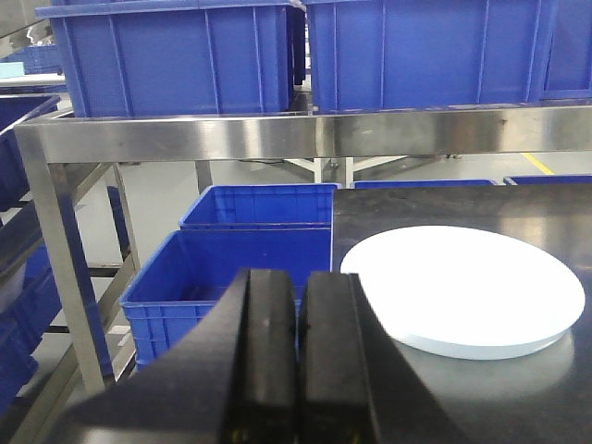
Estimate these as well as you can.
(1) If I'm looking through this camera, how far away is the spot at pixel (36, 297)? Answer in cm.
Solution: About 141.3 cm.
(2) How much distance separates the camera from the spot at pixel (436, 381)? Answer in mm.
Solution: About 295 mm.
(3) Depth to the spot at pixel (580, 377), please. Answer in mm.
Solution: About 290 mm.
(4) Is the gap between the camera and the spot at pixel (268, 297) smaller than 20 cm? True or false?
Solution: True.
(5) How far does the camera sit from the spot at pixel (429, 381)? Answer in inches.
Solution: About 11.6 in.
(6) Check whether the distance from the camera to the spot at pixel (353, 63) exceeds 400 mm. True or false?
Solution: True.
